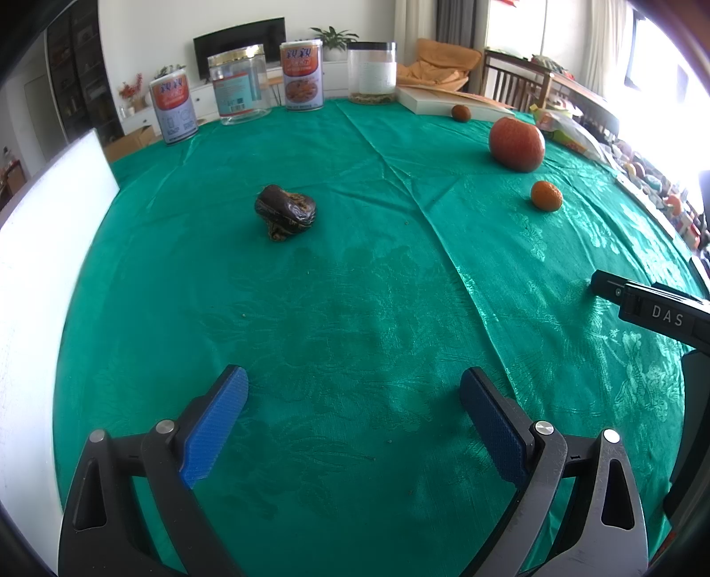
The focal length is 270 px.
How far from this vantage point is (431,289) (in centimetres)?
14.4

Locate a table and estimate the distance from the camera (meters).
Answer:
[355,289], 0.144 meters

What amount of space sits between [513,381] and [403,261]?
0.293 feet

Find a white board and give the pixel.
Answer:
(40, 249)

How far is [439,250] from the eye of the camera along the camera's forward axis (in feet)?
0.530

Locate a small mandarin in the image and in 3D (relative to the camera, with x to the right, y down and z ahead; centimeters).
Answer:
(546,195), at (17.0, -8.5, 18.4)

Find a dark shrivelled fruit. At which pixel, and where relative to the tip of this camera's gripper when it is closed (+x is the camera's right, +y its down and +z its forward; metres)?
(286, 212), offset (-0.037, -0.081, 0.020)

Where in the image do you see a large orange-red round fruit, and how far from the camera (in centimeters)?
[517,142], 21.1 centimeters

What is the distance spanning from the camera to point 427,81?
1.300 metres

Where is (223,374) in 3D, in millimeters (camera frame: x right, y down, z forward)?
(-52, 33, 99)

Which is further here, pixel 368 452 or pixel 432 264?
pixel 432 264

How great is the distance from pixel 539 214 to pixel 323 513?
10.20 inches

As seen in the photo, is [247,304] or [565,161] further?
[565,161]

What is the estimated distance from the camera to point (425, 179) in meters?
0.214

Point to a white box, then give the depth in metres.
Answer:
(426,98), 0.336 metres

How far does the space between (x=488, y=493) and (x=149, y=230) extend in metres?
0.286

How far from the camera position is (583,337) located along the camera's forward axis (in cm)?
12.1

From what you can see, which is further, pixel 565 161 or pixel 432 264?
pixel 565 161

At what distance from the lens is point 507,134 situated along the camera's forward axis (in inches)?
8.40

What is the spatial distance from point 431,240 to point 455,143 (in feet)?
0.638

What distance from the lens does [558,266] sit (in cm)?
15.6

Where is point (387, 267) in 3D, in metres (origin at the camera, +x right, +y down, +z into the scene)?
(0.020, -0.015, 0.153)

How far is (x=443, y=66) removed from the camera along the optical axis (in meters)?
1.449
